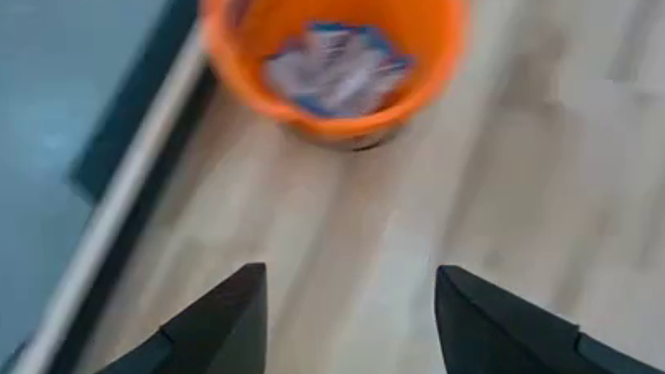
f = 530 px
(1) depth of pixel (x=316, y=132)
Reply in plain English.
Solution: From the viewpoint of this photo, pixel (x=316, y=132) is 13 in away.
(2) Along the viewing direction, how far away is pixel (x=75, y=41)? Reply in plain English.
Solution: Pixel (x=75, y=41) sits 53 in from the camera.
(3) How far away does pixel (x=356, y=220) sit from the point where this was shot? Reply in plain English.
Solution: The depth at pixel (x=356, y=220) is 18 in.
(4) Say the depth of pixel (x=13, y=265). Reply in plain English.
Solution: From the viewpoint of this photo, pixel (x=13, y=265) is 48 in away.
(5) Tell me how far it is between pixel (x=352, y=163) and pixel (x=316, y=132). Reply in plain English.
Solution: The vector from pixel (x=352, y=163) to pixel (x=316, y=132) has a length of 5 in.
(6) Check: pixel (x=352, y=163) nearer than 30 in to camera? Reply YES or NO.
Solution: YES.
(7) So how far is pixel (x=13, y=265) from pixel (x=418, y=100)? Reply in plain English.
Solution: A straight line from pixel (x=13, y=265) to pixel (x=418, y=100) would be 48 in long.
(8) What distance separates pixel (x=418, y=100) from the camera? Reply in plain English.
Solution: The camera sees pixel (x=418, y=100) at a depth of 13 in.
